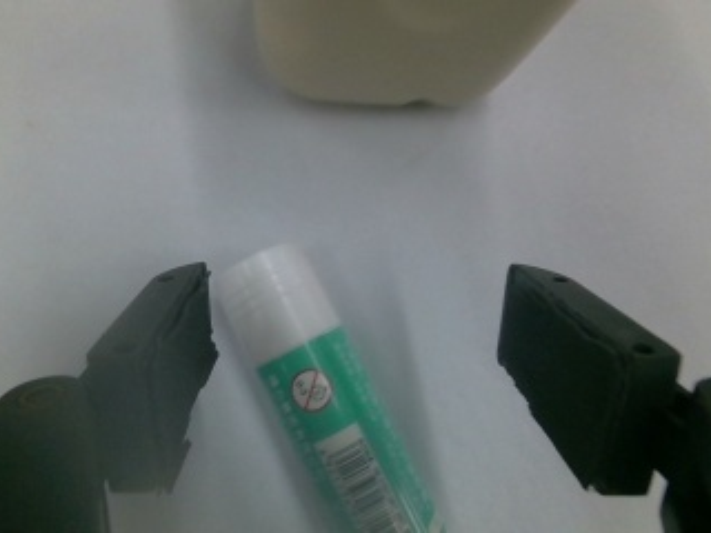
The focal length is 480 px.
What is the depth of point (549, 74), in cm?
17.0
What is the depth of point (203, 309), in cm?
9.1
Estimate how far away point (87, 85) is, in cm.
15.0
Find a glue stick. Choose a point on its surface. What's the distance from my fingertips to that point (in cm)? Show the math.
Where the fingertips would meet: at (350, 294), depth: about 11.2 cm
Glue stick: at (272, 296), depth: about 12.4 cm
Ahead = object depth - fingertip depth = 12.4 - 11.2 = 1.2 cm
Right of the fingertips: about -1.9 cm
Down from the fingertips: about 0.1 cm
Total distance = sqrt(ahead^2 + right^2 + down^2) = sqrt(1.2^2 + (-1.9)^2 + 0.1^2) = 2.2 cm
